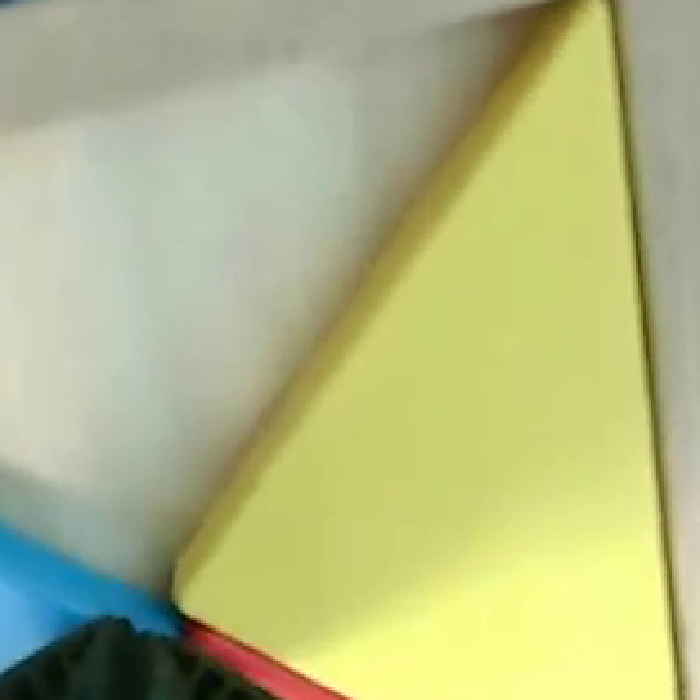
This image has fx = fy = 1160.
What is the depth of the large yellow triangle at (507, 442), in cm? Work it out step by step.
Physical size ~ 4.0 cm
Endpoints: (242, 468), (654, 429)
Size in pixels = sqrt((654 - 242)**2 + (468 - 429)**2) = 414 px
Depth = focal length * physical size / size in pixels = 1160 * 4.0 / 414 = 11.2 cm
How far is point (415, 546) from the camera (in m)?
0.115
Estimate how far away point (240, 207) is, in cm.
10.9
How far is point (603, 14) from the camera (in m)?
0.097
